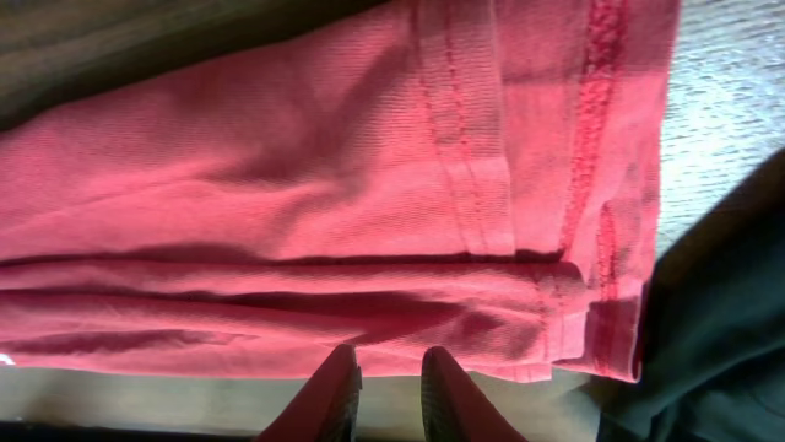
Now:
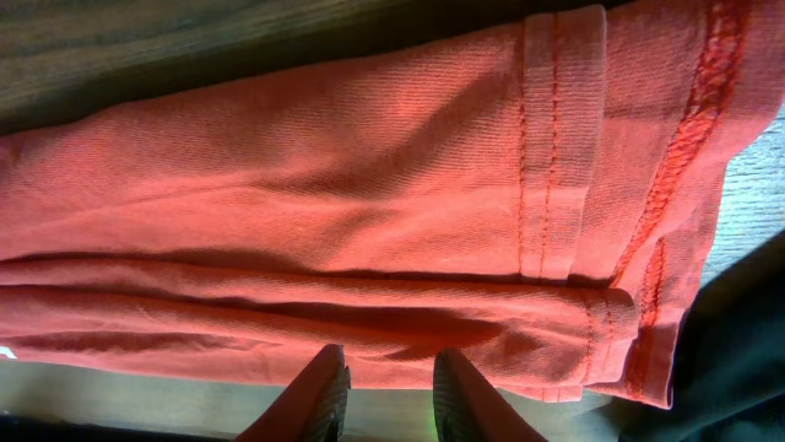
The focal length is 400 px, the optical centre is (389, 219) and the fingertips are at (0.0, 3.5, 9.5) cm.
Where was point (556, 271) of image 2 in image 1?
[500, 246]
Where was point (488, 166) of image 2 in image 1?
[402, 141]
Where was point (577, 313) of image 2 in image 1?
[526, 289]
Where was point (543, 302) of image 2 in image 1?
[492, 279]
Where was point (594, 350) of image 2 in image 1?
[547, 325]
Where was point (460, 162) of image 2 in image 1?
[374, 139]
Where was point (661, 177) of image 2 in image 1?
[580, 142]
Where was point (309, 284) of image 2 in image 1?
[265, 273]
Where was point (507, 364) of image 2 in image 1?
[466, 344]
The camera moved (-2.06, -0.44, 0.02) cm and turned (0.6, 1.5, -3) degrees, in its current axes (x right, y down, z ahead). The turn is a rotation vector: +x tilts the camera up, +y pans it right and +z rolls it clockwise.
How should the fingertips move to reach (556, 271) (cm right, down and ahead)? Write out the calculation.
Match in image 1: (500, 246)
Lens distortion: small
With the camera's turn undone = (500, 246) rotated by (-0.6, -1.5, 3) degrees = (487, 255)
Disparity in x = 487 - 556 = -69 px
Pixels from centre = 487 - 389 = 98 px
Depth = (focal length * move right - pixels from centre * move ahead) / disparity = (400 * (-2.06) - 98 * 0.02) / (-69) = (-824 - 1.96) / (-69) = -825.96 / (-69) = 12.0 cm
Right of the camera = (x - centre x) * depth / focal length = (556 - 389) * 12.0 / 400 = 5.0 cm
Down from the camera = (y - centre y) * depth / focal length = (271 - 219) * 12.0 / 400 = 1.6 cm
From the fingertips = (right, down, depth) - fingertips = (5.0, 1.6, 12.0) - (0.0, 3.5, 9.5) = (5.0, -1.9, 2.5) cm
Between the fingers? no
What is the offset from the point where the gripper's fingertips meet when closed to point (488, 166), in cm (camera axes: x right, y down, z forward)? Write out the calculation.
Match in image 1: (402, 141)
Lens distortion: small
With the camera's turn undone = (402, 141) rotated by (-0.6, -1.5, 3) degrees = (395, 146)
Disparity in x = 395 - 488 = -93 px
Pixels from centre = 395 - 389 = 6 px
Depth = (focal length * move right - pixels from centre * move ahead) / disparity = (400 * (-2.06) - 6 * 0.02) / (-93) = (-824 - 0.12) / (-93) = -824.12 / (-93) = 8.9 cm
Right of the camera = (x - centre x) * depth / focal length = (488 - 389) * 8.9 / 400 = 2.2 cm
Down from the camera = (y - centre y) * depth / focal length = (166 - 219) * 8.9 / 400 = -1.2 cm
From the fingertips = (right, down, depth) - fingertips = (2.2, -1.2, 8.9) - (0.0, 3.5, 9.5) = (2.2, -4.7, -0.6) cm
Between the fingers? no
